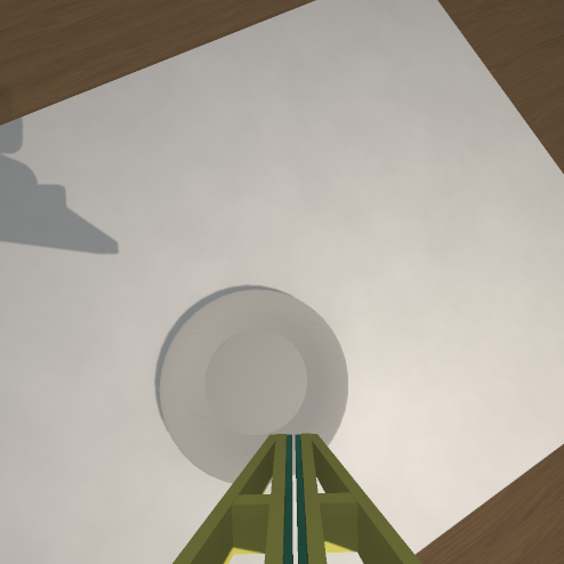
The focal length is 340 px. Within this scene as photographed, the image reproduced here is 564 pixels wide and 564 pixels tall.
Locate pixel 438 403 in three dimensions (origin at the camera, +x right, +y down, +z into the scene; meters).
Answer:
(0.179, 0.138, 0.384)

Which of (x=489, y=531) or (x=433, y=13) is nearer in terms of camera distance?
(x=433, y=13)

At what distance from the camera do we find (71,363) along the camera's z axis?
0.374 meters

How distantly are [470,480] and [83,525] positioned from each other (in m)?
0.404

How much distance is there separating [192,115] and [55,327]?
296 mm

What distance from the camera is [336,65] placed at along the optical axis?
45.6 cm

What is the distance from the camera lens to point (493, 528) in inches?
41.73

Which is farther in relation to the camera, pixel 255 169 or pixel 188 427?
pixel 255 169

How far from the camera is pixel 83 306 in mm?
385

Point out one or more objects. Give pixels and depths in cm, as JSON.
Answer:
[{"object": "plate", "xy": [250, 379], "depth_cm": 37.5}]

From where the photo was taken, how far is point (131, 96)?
433 mm

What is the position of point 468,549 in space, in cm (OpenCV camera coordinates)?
(57.5, 82.3, 104.6)

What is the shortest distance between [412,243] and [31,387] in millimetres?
455

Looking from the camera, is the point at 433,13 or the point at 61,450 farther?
the point at 433,13

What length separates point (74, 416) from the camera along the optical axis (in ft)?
1.197

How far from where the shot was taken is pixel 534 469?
3.595ft

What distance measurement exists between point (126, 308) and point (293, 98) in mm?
335

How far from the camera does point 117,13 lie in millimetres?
1321
